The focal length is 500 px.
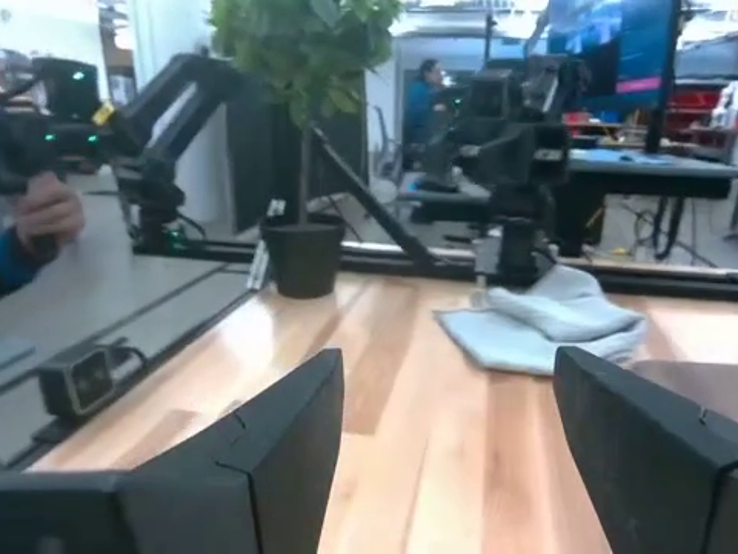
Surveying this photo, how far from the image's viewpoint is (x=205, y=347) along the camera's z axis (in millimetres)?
548

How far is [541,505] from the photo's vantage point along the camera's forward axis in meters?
0.325

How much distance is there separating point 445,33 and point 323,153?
4.074m

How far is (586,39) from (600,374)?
1312 millimetres

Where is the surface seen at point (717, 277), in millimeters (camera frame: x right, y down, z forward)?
(536, 1, 730)

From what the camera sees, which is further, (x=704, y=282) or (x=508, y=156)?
(x=704, y=282)

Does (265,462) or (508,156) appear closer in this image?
(265,462)

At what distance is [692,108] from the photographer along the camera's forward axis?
4.172m

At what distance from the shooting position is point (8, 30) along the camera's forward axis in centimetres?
372.0

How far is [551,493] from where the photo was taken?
0.336 m

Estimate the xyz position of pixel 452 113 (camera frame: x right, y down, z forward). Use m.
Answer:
(0.095, -0.185, 0.561)

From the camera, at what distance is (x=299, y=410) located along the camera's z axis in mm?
76

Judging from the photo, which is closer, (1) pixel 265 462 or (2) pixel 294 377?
(1) pixel 265 462

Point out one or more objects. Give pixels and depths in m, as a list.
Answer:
- table (386, 400): 0.447 m

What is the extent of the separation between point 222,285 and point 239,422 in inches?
28.02

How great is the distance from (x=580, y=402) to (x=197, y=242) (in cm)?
86.7

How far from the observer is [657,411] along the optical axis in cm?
7.1

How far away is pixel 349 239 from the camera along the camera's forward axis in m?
0.837
